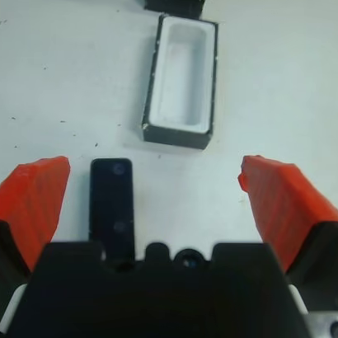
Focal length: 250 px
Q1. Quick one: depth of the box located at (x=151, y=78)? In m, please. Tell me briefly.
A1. I'd estimate 0.180 m.

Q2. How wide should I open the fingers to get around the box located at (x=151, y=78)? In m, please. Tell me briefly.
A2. Around 0.049 m across.

